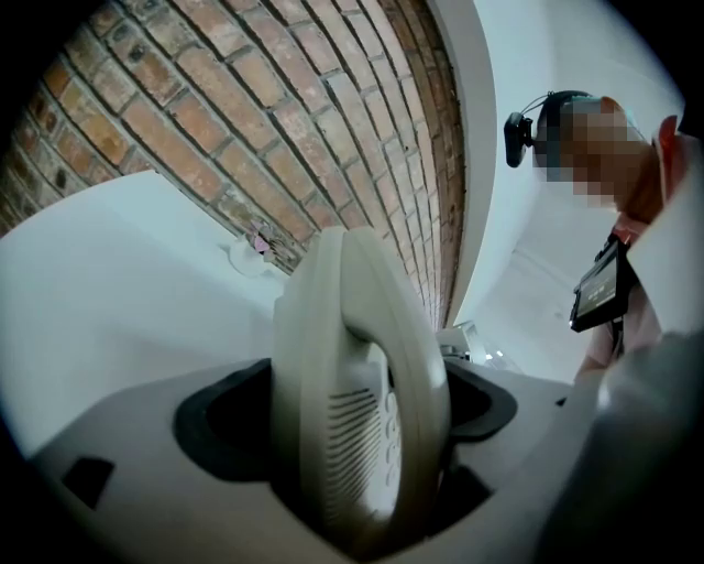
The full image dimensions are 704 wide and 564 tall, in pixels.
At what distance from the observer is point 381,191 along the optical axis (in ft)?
1.26

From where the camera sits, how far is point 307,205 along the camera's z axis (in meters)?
0.31

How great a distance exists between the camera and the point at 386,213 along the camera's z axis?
0.44m

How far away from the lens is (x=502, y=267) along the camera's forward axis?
1826mm

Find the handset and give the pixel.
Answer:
[363,386]

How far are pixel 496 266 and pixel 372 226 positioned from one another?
1693 mm

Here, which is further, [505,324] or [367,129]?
[505,324]

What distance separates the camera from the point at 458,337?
6.88 inches

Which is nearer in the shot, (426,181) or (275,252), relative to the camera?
(275,252)

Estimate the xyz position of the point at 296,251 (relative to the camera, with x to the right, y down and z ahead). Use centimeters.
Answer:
(-12.8, -6.5, 36.2)

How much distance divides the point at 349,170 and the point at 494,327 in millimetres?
3756

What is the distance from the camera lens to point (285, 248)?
0.747 ft

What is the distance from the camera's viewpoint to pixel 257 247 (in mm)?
179

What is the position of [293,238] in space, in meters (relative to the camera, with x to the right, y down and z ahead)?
(-0.128, -0.090, 0.339)

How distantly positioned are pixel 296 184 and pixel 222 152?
13.9 cm

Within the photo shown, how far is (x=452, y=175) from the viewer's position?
0.48 m

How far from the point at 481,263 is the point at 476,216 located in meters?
0.42

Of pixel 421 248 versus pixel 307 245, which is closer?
pixel 307 245
